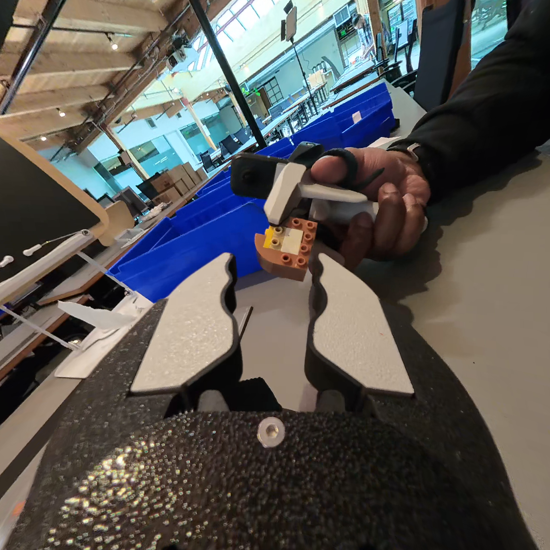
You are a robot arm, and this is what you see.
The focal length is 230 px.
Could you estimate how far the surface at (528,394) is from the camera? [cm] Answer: Somewhere near 12 centimeters.
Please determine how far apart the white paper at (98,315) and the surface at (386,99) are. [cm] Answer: Approximately 93 centimeters.
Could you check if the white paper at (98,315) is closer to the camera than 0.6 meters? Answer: Yes
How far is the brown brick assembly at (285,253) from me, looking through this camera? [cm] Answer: About 13 centimeters from the camera.
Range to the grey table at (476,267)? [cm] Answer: Looks like 19 centimeters.
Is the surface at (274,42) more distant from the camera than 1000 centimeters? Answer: No
